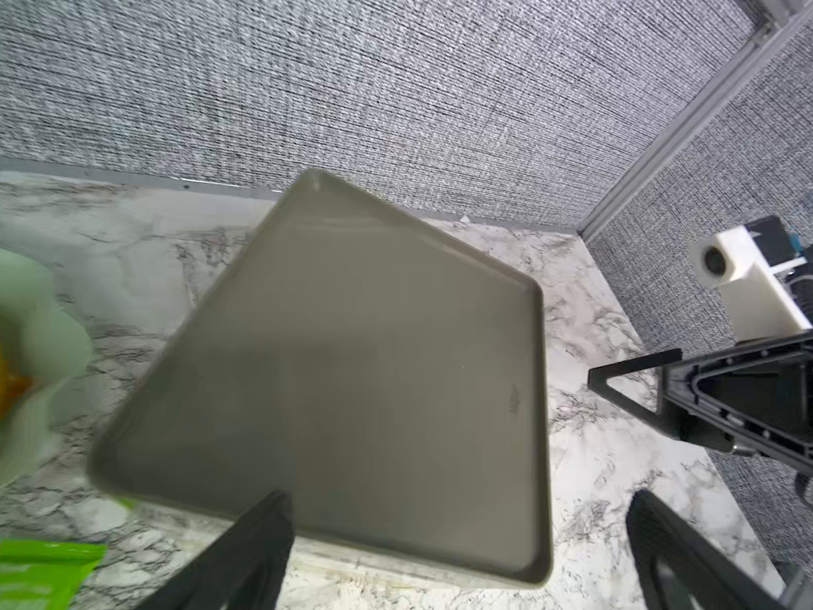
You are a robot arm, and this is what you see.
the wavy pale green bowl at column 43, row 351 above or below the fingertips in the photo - Above.
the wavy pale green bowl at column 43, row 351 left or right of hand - Left.
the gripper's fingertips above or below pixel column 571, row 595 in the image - Above.
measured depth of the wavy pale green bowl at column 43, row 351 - 25.9cm.
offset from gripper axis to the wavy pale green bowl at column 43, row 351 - Left 30.8cm / down 5.6cm.
